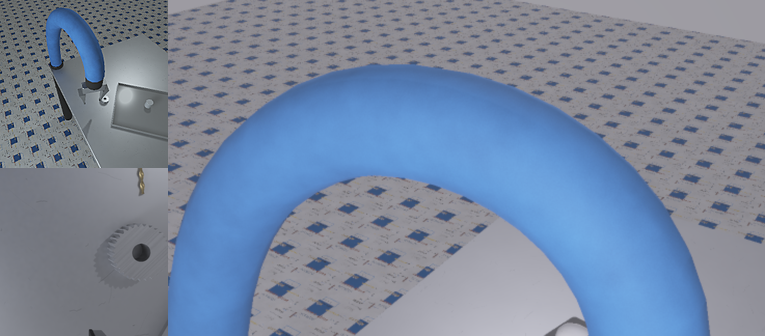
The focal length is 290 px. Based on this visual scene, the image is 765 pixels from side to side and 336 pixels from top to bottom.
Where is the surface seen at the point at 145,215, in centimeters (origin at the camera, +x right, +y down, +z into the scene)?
(5.0, -3.0, 24.6)

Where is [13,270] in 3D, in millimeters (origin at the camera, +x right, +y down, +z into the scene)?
(-59, 16, 236)

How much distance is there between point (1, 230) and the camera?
231 millimetres

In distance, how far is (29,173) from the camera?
0.753ft

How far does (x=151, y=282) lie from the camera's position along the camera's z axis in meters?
0.253

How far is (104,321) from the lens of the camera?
0.251m

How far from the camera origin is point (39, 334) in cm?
24.5

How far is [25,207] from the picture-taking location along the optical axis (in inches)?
9.13

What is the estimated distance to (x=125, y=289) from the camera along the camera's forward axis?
250 mm

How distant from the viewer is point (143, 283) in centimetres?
25.2

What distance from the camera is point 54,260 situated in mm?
240
